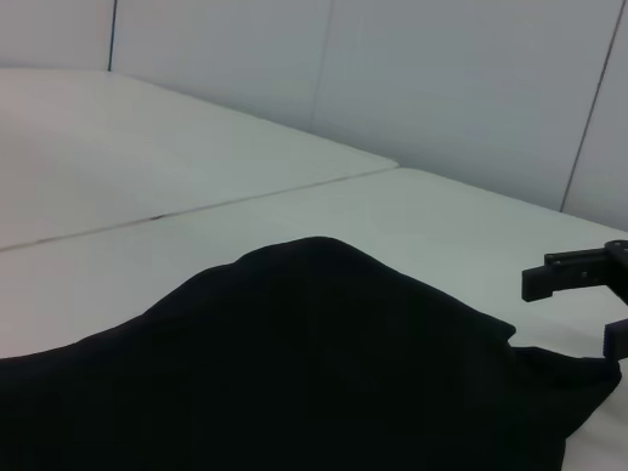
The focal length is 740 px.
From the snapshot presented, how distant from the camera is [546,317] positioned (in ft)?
1.768

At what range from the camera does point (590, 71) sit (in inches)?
31.87

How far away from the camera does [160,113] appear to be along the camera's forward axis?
0.948 m

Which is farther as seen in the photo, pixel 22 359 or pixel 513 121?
pixel 513 121

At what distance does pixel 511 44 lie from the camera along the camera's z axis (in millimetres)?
845

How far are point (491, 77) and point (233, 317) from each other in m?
0.556

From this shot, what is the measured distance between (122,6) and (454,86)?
540mm

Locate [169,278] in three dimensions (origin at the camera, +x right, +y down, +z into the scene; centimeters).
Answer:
(-9.5, 2.8, 48.7)

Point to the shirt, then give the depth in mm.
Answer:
(283,401), 364 mm

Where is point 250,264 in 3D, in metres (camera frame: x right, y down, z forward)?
(-0.043, 0.019, 0.497)

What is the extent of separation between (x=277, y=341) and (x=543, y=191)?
0.549 meters

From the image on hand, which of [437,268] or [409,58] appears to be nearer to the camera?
[437,268]

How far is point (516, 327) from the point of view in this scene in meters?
0.513

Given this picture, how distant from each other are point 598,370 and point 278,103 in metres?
0.677

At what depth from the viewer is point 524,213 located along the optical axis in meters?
0.815

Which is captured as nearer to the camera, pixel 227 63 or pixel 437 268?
pixel 437 268

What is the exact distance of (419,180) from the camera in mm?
871

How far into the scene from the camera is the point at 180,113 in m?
0.971
